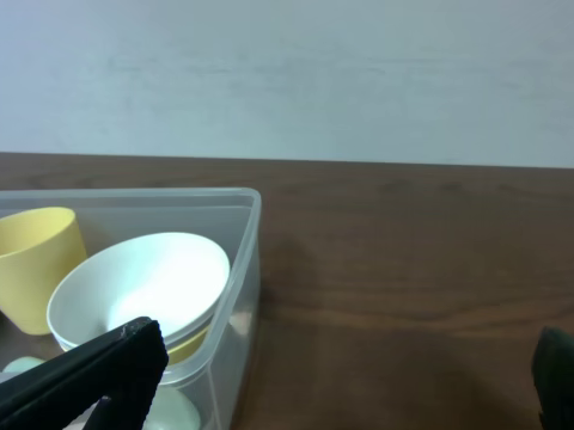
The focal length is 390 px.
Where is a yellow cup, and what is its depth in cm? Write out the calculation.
Location: (26, 234)
Edge pixels: (11, 215), (46, 334)
Size in pixels = √((46 - 11)² + (334 - 215)²) = 124 px
Physical size ≈ 10.1 cm
Depth = focal length · physical size / size in pixels = 390 · 10.1 / 124 = 31.8 cm
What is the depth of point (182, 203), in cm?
32.1
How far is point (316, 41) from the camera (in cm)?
52.8
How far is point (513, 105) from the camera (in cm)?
55.3
